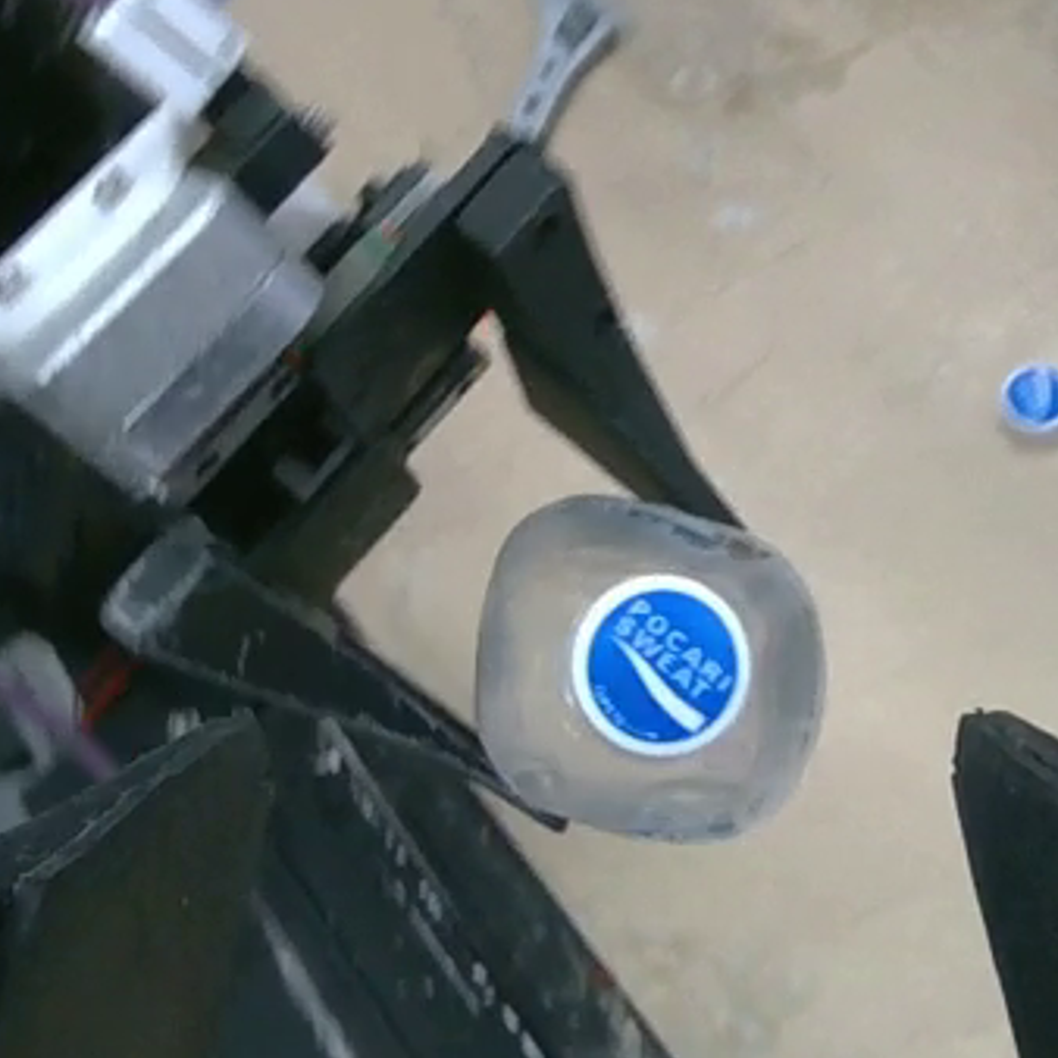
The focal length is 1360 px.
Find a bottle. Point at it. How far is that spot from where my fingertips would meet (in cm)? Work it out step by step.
Where the fingertips would meet: at (609, 746), depth ≈ 14.6 cm
Bottle: at (649, 621), depth ≈ 22.0 cm
Ahead = object depth - fingertip depth = 22.0 - 14.6 = 7.4 cm
Right of the fingertips ≈ 0.5 cm
Down from the fingertips ≈ -0.2 cm
Straight-line distance = √(ahead² + right² + down²) = √(7.4² + 0.5² + (-0.2)²) = 7.4 cm
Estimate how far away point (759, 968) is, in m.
0.509
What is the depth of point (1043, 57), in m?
0.621
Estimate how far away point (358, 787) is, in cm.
57.6
